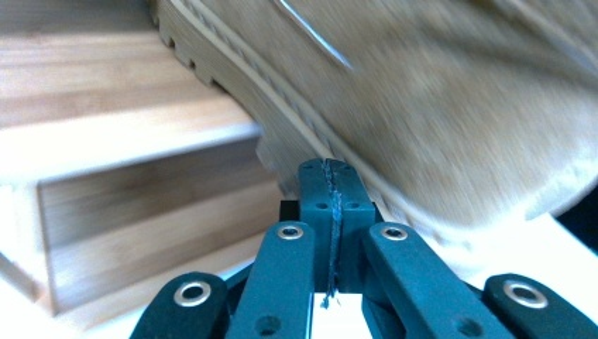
How far is the surface at 430,133 from me, looking through this camera? Give it in centimetres. A rough figure will do. Reply in plain English. Answer: 10cm or so.
What depth does the camera see the boot seen at 437,106 at? Give it in centimetres. A rough figure will do. Reply in plain English. Answer: Roughly 9cm from the viewpoint.
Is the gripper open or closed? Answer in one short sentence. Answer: The gripper's fingertips are together, so it is closed.
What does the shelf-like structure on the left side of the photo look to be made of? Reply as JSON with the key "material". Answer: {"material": "wood"}
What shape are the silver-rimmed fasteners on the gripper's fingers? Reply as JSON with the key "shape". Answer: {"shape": "round"}
